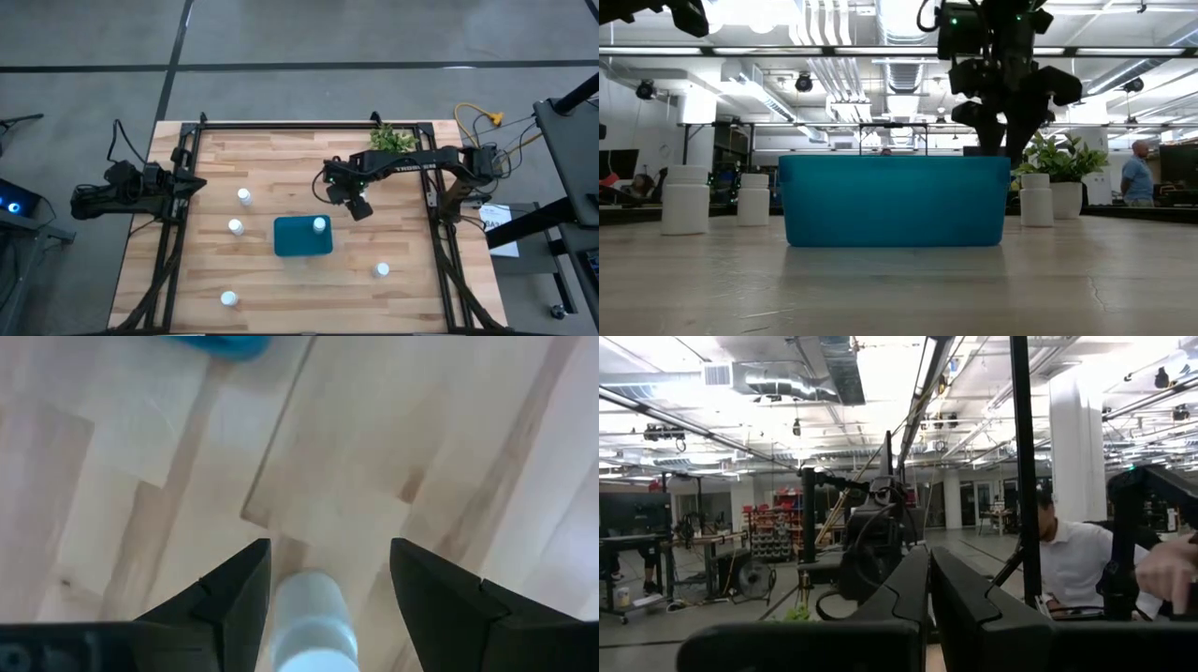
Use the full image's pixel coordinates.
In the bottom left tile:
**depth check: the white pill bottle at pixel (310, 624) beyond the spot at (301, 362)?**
No

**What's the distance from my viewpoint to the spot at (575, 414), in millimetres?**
180 millimetres

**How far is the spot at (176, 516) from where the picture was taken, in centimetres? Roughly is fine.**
19 centimetres

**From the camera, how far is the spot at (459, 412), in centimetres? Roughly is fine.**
18 centimetres

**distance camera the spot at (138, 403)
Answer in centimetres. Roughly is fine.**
17 centimetres

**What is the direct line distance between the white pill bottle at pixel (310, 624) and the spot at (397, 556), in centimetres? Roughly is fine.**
6 centimetres

